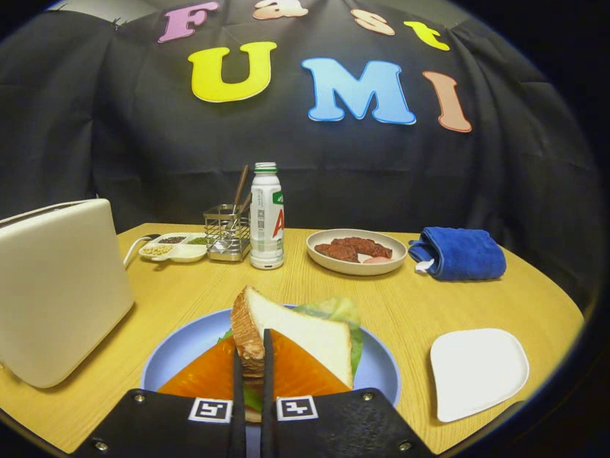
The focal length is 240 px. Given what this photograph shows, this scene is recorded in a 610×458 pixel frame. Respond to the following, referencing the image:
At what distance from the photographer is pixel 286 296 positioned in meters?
0.339

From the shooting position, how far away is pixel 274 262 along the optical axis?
433 millimetres

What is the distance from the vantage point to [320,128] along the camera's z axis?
26.51 inches

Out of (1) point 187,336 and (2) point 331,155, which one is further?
(2) point 331,155

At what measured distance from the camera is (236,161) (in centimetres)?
68.6

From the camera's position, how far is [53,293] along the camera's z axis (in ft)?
0.361

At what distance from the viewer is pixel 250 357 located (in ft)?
0.358

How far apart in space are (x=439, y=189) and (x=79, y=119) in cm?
135.1

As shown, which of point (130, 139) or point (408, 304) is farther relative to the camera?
point (130, 139)

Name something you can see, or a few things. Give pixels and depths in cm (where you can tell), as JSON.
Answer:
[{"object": "wire cutlery holder", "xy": [225, 233]}, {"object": "white square tray", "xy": [477, 371]}, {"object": "folded blue cloth", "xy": [459, 253], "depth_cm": 38.4}, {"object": "bottle", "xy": [267, 216], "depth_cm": 40.1}, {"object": "divided dish", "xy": [173, 249], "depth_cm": 45.8}, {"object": "cream toaster", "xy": [41, 290]}]

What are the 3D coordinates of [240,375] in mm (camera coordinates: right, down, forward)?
(-26, 78, 88)

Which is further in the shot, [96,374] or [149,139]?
[149,139]

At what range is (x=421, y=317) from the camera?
11.21 inches

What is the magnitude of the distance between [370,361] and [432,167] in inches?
28.21

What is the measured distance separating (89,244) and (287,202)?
0.591m

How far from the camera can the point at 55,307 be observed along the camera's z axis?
10.8 centimetres

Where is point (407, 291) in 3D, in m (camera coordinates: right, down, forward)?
(0.171, 0.111, 0.355)

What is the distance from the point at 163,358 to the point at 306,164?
662 millimetres
